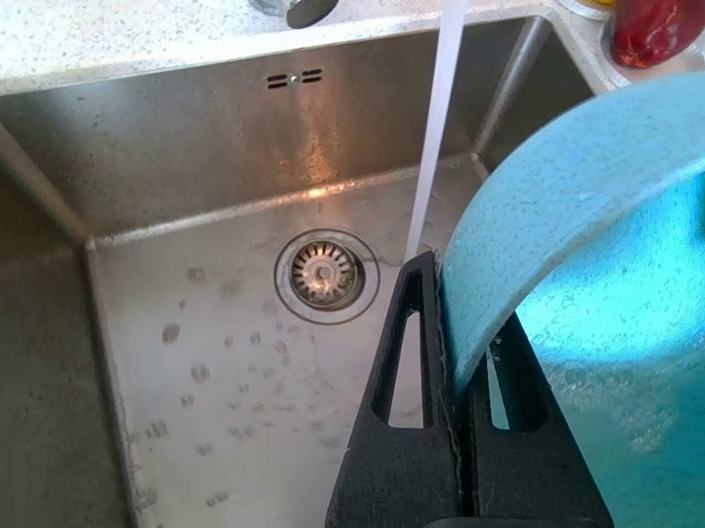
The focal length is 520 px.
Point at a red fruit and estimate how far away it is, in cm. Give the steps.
Location: (655, 28)
Edges: (610, 34), (700, 34)
Span in pixels = 700 - 610 = 90 px
Actual span ≈ 7.3 cm
Depth = focal length · actual span / span in pixels = 520 · 7.3 / 90 = 42.2 cm
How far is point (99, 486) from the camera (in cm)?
41.2
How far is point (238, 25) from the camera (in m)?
0.443
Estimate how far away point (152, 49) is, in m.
0.416
